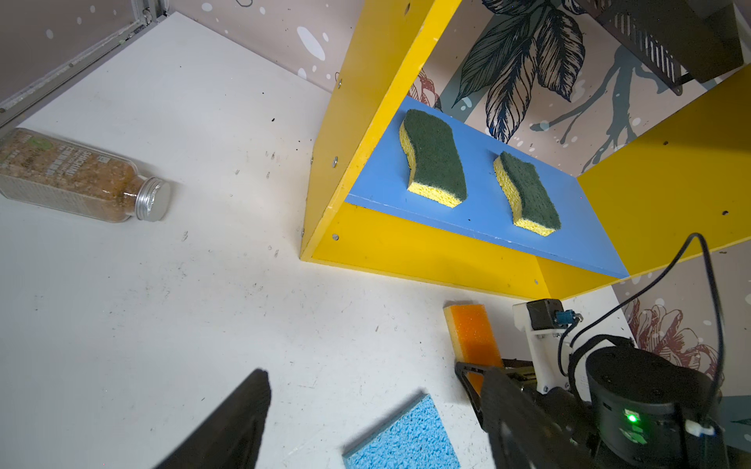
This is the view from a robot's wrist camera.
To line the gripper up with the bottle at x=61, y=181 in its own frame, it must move 1.9 cm up.
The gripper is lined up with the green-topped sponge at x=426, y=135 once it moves 6.5 cm to the right and 4.1 cm up.
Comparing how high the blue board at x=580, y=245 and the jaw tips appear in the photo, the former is higher.
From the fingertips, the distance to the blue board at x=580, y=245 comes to 44.4 cm.
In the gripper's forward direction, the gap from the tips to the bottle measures 16.4 cm.
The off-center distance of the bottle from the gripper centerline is 26.9 cm to the left.
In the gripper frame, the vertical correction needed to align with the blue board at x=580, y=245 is 11.5 cm down.
